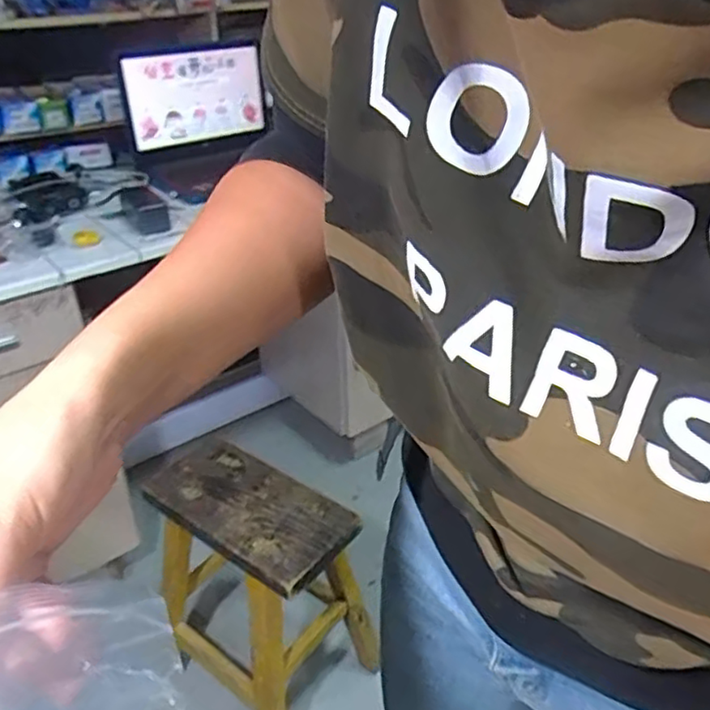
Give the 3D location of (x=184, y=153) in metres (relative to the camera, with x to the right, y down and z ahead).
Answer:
(-0.375, -0.442, 1.417)

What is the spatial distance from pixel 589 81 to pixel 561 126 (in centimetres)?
1.4

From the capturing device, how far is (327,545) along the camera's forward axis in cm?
89.2

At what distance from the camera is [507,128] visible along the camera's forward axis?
0.207 m

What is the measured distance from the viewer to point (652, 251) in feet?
0.614

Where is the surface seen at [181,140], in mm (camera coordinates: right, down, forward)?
(-383, -473, 1422)

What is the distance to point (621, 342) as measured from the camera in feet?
0.666

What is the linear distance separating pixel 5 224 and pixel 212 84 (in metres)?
0.568

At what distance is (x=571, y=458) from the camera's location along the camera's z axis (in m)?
0.219

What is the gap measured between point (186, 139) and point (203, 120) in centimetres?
6.0

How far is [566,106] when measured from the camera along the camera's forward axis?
0.172 m

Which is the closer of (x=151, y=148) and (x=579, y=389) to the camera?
(x=579, y=389)

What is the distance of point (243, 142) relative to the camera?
1.518m

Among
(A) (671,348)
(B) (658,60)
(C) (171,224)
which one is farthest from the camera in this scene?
(C) (171,224)

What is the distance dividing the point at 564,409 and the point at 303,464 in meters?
1.365

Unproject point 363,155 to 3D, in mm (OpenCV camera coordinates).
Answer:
(3, -72, 233)

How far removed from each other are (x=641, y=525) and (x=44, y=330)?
95.7cm

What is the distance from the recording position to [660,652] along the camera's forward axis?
278 mm

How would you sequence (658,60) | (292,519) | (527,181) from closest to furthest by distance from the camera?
(658,60)
(527,181)
(292,519)

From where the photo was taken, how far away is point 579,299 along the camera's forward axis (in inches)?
8.40

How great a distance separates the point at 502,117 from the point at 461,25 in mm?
30

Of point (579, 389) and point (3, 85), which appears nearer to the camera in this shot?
point (579, 389)
